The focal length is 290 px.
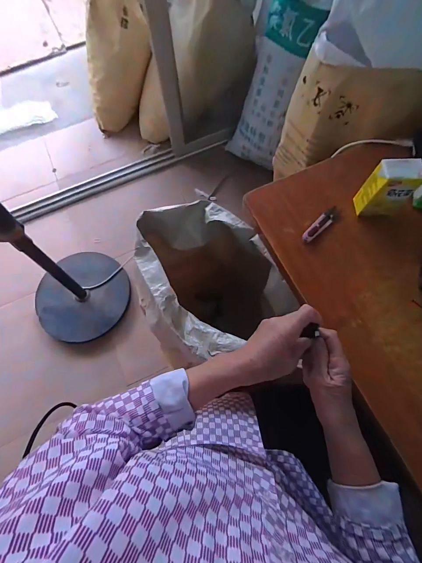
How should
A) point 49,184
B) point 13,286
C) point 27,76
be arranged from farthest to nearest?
point 27,76, point 49,184, point 13,286

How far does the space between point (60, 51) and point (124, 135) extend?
2.487 ft

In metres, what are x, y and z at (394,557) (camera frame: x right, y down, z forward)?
(0.200, 0.301, 0.312)

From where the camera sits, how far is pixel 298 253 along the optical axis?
1.751 feet

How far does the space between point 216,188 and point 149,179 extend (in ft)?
1.08

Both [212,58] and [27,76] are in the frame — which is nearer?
[212,58]

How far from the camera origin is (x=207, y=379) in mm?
357

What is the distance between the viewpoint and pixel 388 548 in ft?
1.03

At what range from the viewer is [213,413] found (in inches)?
20.07

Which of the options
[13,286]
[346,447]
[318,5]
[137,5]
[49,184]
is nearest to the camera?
[346,447]

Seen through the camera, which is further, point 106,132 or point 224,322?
point 106,132

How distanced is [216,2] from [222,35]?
4.33 inches

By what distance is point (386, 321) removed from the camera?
0.48 metres

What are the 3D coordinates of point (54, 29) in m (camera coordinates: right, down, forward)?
(-0.839, -1.351, 1.535)

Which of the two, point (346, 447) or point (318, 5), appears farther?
point (318, 5)

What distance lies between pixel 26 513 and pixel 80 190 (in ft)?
4.39

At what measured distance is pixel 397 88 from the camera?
2.013 feet

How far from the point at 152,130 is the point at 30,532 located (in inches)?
56.25

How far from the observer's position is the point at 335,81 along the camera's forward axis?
0.65m

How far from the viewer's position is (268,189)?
0.57 meters

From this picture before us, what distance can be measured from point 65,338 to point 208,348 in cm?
73.9

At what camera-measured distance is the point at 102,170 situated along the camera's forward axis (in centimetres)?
133.8

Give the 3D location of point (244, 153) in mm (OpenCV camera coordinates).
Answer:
(140, -543, 1211)
